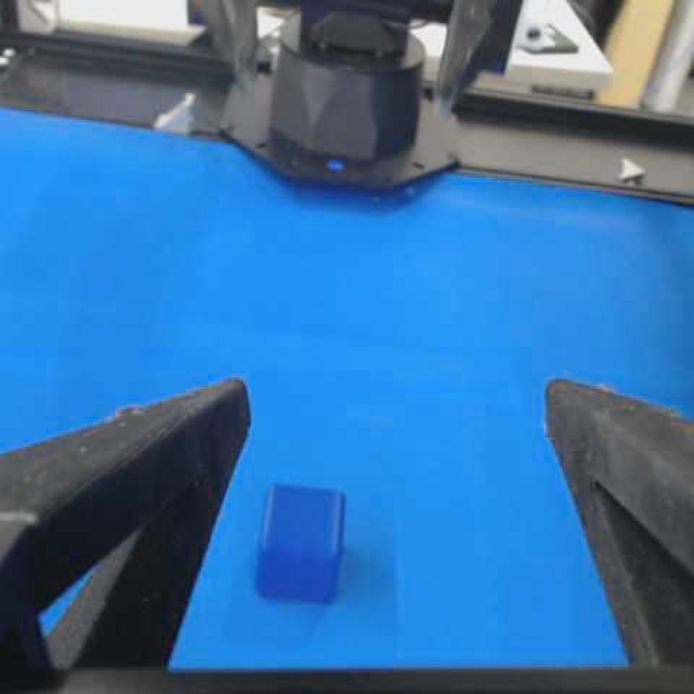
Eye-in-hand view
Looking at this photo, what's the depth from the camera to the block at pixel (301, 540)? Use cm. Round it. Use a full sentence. The block at pixel (301, 540) has a depth from the camera of 43 cm.
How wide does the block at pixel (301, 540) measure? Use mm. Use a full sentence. To grasp the block at pixel (301, 540), the gripper must open about 37 mm.
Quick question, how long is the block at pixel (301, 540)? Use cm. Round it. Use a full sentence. At its longest, the block at pixel (301, 540) measures roughly 5 cm.
